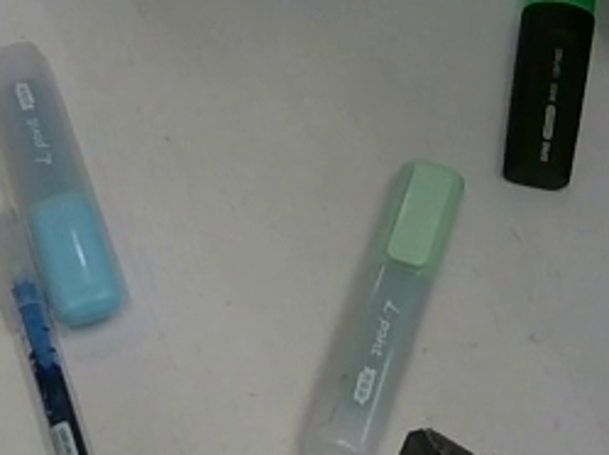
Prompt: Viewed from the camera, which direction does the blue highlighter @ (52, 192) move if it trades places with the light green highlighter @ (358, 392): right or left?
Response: Right

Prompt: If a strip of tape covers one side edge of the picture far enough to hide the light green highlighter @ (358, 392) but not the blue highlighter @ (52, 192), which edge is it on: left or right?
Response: Right

